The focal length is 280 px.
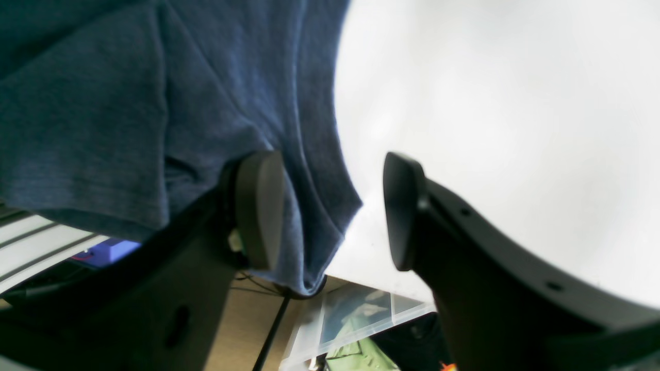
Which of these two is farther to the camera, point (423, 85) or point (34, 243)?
point (34, 243)

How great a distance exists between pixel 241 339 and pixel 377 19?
4.102 feet

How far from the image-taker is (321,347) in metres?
0.844

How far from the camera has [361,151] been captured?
16.8cm

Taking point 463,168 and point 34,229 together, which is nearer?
point 463,168

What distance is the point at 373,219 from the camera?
176mm

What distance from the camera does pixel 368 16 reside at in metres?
0.147

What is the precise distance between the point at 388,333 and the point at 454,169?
0.817 m

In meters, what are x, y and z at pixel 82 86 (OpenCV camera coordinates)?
(-0.108, -0.043, 0.121)

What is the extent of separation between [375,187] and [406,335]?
0.819 m

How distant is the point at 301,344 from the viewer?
34.58 inches

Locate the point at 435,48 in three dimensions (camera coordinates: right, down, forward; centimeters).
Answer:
(5.6, -7.3, 15.0)

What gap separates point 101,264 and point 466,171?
0.408m

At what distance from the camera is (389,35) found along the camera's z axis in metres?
0.149

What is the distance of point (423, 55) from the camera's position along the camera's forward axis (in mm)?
152

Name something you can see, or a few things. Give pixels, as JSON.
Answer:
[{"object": "clear plastic box", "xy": [355, 319]}]

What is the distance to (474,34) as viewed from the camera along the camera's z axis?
0.146m

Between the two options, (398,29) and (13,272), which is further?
(13,272)
